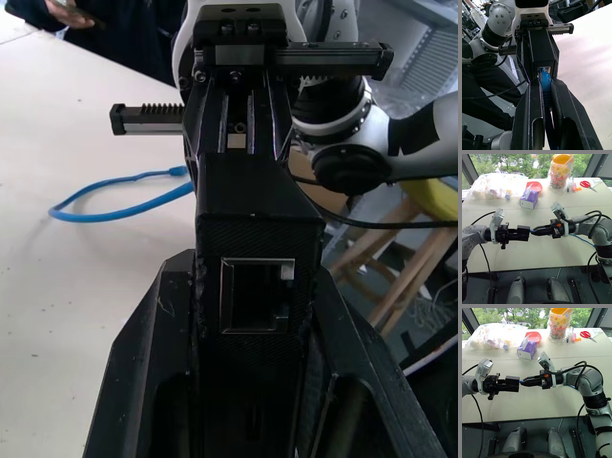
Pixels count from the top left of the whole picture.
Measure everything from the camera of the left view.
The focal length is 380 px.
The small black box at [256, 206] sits 7 centimeters from the camera.
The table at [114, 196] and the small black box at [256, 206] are 28 centimeters apart.
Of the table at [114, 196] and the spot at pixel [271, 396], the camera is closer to the spot at pixel [271, 396].
